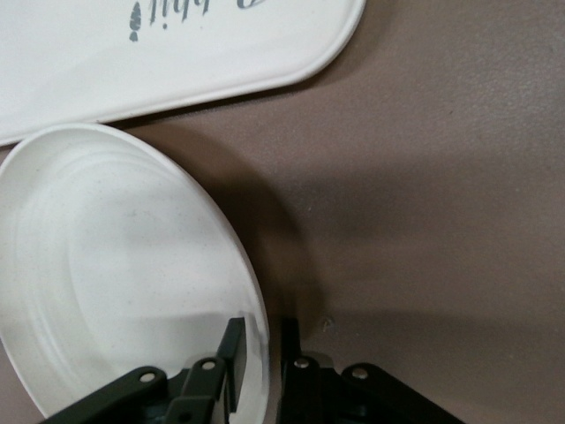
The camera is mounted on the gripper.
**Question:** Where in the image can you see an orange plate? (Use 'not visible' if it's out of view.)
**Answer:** not visible

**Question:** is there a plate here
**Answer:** Yes.

